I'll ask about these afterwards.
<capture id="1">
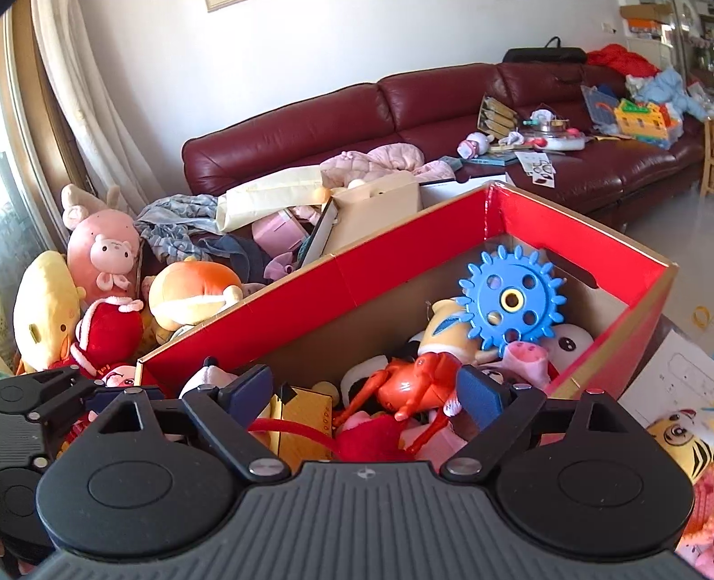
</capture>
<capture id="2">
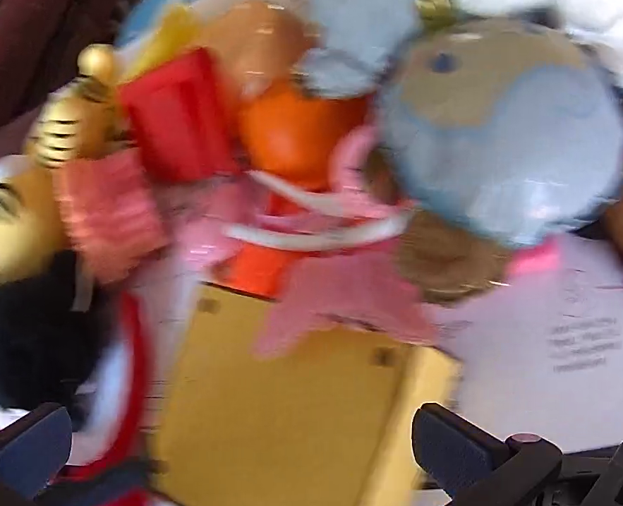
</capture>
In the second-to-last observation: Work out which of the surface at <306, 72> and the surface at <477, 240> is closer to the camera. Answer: The surface at <477, 240> is nearer.
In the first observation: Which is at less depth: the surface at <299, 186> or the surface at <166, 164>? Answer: It's the surface at <299, 186>.
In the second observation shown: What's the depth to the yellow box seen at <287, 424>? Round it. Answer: 19 cm.
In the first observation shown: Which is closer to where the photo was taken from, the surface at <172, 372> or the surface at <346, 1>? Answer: I'd say the surface at <172, 372>.
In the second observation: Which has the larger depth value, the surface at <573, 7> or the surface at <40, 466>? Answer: The surface at <573, 7> is further.
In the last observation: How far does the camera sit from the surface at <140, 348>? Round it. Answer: It's roughly 32 cm from the lens.
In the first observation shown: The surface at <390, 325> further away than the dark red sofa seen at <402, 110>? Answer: No
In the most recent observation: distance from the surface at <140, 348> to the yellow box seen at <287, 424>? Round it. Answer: approx 16 cm
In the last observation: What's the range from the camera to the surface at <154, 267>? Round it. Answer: That's 35 cm.
